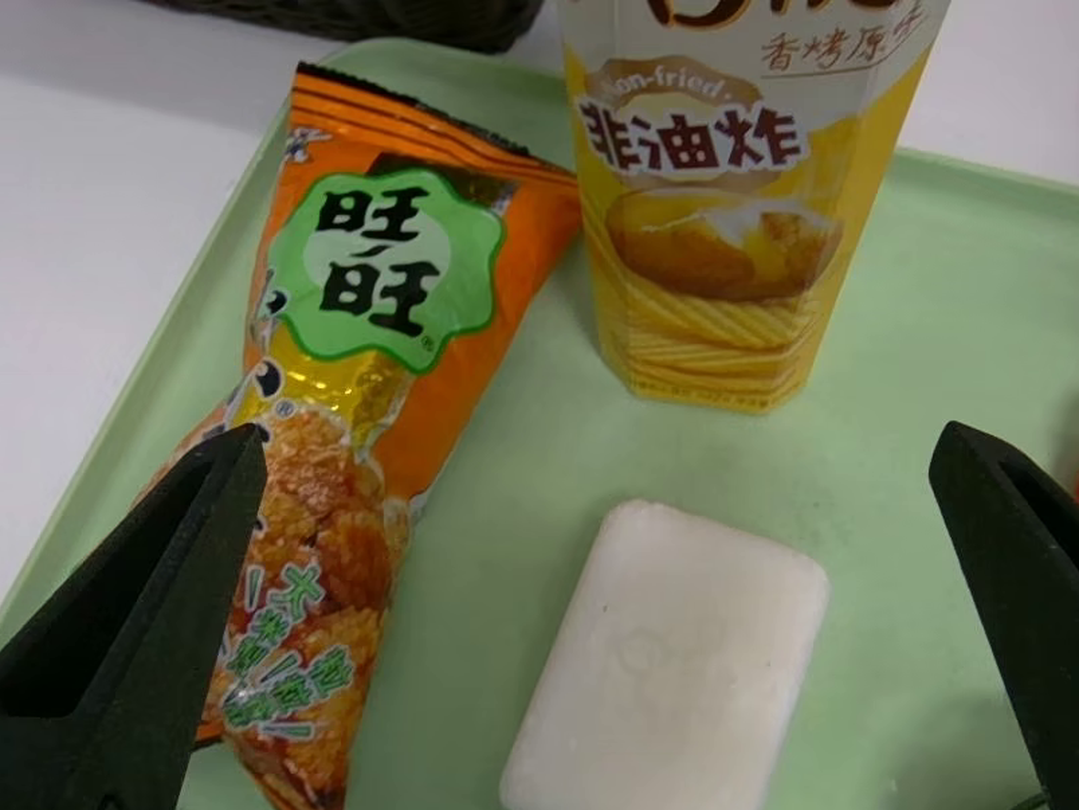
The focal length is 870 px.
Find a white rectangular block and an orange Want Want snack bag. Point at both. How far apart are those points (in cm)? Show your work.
White rectangular block: pixel (652, 730), depth ~ 20.8 cm
Orange Want Want snack bag: pixel (420, 230), depth ~ 24.4 cm
Offset in the image plane ~ 14.3 cm
Depth offset = 24.4 - 20.8 = 3.6 cm
Straight-line distance = sqrt(offset in the image plane**2 + depth offset**2) = sqrt(14.3**2 + 3.6**2) = 14.7 cm
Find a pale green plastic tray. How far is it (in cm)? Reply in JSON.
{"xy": [1046, 300], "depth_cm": 26.2}
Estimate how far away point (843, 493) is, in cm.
24.9
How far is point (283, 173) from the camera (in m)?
0.27
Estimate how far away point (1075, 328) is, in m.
0.26
